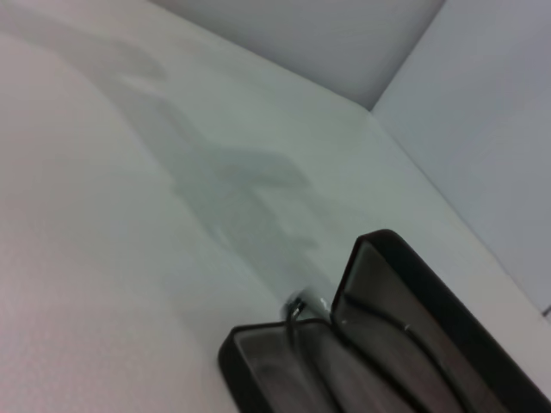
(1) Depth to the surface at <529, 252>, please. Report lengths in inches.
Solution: 16.0 inches or so.
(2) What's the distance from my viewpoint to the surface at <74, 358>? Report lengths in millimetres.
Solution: Close to 166 millimetres.
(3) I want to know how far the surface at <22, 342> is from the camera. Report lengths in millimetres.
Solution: The camera is 161 millimetres from the surface at <22, 342>.
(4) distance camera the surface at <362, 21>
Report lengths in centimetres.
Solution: I'd estimate 51.6 centimetres.
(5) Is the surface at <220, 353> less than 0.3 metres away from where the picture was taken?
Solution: Yes
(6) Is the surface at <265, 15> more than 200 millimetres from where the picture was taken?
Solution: Yes
